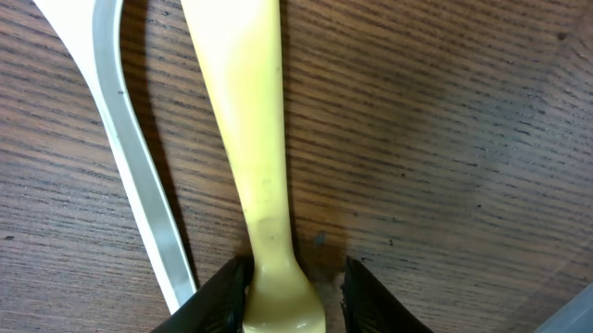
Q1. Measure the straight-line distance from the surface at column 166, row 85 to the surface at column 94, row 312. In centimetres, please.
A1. approx. 8.3 cm

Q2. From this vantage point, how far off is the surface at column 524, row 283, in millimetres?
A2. approx. 114 mm

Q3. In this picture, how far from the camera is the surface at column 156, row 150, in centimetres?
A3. approx. 8.3 cm

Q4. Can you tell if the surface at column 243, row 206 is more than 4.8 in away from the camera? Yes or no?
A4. no

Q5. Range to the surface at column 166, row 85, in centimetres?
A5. approx. 7.7 cm

